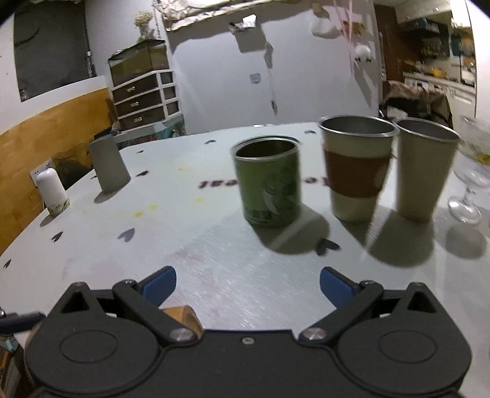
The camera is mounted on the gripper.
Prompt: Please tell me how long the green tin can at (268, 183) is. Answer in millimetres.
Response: 105 millimetres.

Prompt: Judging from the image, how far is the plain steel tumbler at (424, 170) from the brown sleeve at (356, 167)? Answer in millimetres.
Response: Around 76 millimetres, point to point.

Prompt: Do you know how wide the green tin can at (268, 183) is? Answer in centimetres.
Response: Something like 6.4 centimetres.

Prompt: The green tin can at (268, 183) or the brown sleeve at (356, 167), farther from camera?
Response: The green tin can, it's more distant.

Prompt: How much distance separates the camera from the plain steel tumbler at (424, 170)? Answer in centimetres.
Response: Approximately 17.1 centimetres.

